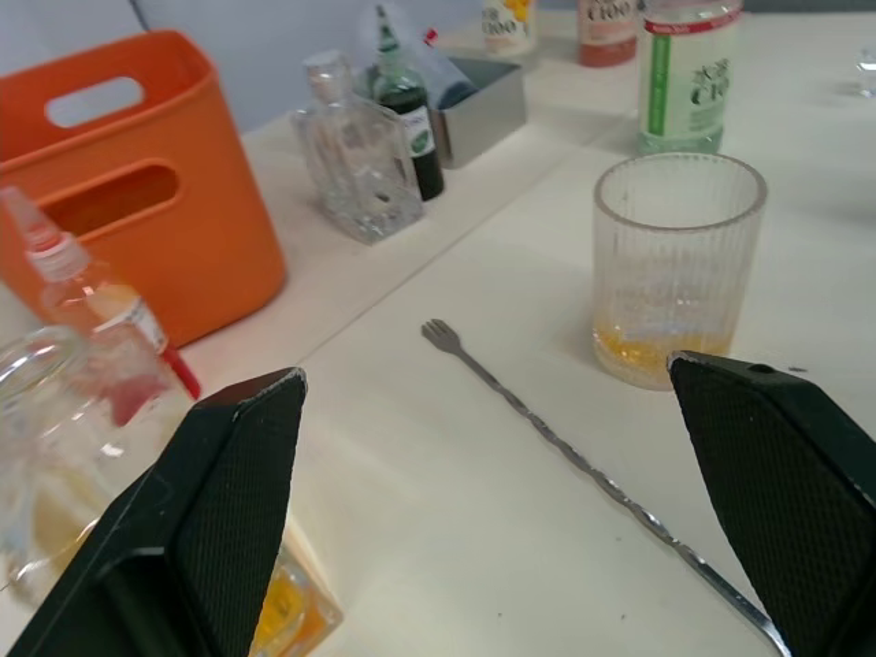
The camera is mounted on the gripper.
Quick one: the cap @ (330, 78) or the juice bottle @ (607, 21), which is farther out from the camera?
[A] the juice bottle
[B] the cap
[A] the juice bottle
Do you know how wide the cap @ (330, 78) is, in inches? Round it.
1 in
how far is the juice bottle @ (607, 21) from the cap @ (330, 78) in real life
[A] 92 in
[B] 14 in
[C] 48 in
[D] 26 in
[B] 14 in
